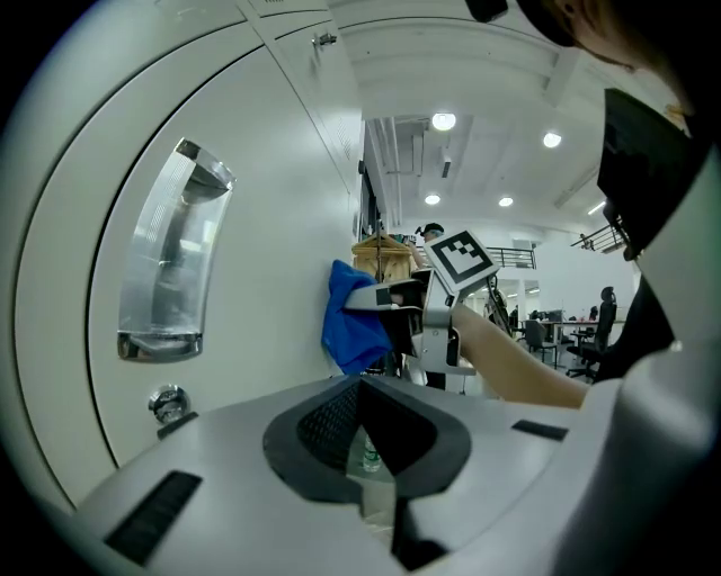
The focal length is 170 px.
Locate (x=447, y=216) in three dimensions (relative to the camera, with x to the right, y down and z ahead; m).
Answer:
(2.960, -2.501, 5.054)

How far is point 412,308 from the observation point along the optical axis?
186mm

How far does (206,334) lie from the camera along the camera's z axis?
72 millimetres

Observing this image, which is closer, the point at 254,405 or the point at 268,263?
the point at 254,405

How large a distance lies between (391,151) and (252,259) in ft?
15.62

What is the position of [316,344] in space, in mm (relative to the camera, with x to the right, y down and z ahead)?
(-51, 63, 192)

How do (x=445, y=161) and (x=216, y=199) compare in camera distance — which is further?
(x=445, y=161)

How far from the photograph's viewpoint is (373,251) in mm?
1237

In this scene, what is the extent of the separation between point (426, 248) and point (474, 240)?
58 millimetres

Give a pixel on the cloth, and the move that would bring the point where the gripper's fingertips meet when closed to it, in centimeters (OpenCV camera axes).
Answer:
[347, 322], offset (-2.3, -1.3, 10.5)

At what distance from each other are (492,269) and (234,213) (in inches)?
9.04

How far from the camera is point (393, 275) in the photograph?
4.246 feet

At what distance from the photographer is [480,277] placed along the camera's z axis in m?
0.15

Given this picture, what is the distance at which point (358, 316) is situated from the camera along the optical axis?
0.720 ft

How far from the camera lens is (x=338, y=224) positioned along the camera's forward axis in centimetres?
25.3

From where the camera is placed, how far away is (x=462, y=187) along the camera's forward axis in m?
4.01

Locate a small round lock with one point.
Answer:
[169, 401]

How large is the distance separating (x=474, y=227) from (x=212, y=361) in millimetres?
6753

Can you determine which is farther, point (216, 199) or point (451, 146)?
point (451, 146)
